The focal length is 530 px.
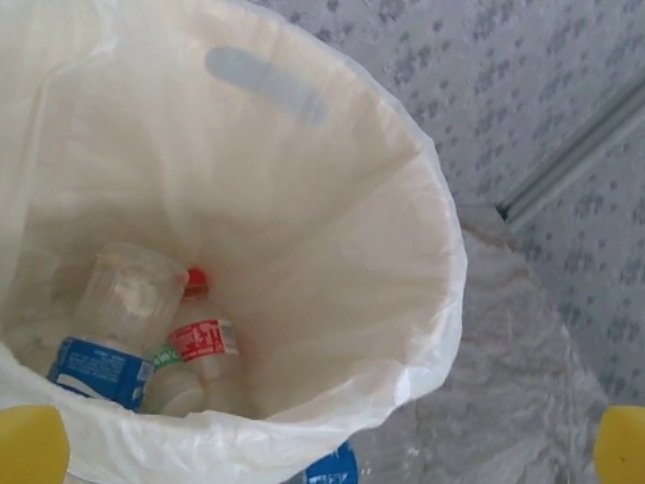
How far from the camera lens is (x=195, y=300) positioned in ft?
1.670

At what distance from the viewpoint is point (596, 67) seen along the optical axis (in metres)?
0.641

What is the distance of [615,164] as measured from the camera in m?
0.746

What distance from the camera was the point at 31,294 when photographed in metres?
0.417

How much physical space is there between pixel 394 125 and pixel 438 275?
0.105m

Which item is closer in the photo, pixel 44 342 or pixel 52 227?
pixel 52 227

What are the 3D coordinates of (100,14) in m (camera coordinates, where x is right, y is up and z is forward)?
(-0.123, 0.126, 0.291)

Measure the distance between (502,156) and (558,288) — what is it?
0.801ft

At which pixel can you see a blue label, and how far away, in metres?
[103, 370], 0.323 metres

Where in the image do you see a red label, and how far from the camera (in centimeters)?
(202, 339), 45.0 centimeters

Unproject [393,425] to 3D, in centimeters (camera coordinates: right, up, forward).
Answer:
(7.4, -19.0, 55.3)

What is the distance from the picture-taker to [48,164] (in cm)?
34.0

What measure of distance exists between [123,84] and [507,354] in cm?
55.3

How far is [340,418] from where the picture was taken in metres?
0.192

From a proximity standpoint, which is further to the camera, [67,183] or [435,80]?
[435,80]

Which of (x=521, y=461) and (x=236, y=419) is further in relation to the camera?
(x=521, y=461)

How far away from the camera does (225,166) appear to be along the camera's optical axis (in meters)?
0.414

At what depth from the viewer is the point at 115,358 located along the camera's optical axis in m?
0.331

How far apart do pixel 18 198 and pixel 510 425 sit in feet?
1.810
